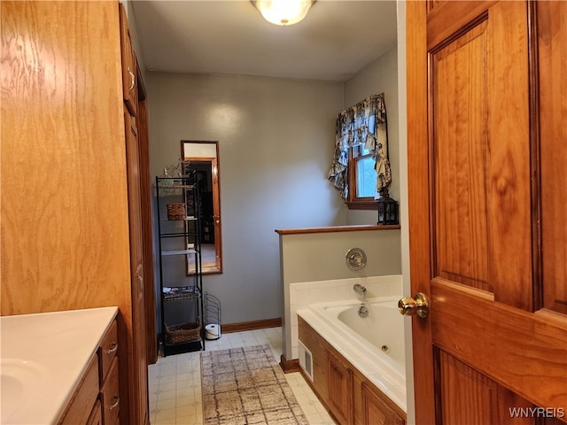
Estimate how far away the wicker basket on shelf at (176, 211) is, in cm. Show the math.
Endpoints: (166, 211), (185, 211)
Real size ≈ 16.9 cm
Size in pixels = 185 - 166 = 19 px
Focal length ≈ 330 px
Depth = focal length * real size / size in pixels = 330 * 16.9 / 19 = 293.5 cm
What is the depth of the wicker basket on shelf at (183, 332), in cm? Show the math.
Endpoints: (165, 334), (201, 329)
Real size ≈ 32.0 cm
Size in pixels = sqrt((201 - 165)^2 + (334 - 329)^2) = 36 px
Depth = focal length * real size / size in pixels = 330 * 32.0 / 36 = 293.3 cm
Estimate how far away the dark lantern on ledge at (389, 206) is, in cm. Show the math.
Endpoints: (386, 188), (386, 225)
Real size ≈ 31.6 cm
Size in pixels = 225 - 188 = 37 px
Depth = focal length * real size / size in pixels = 330 * 31.6 / 37 = 281.8 cm
